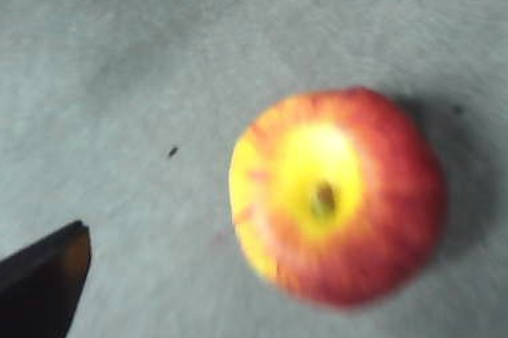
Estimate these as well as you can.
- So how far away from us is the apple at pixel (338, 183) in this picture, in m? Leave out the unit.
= 0.178
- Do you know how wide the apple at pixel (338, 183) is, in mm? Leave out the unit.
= 68
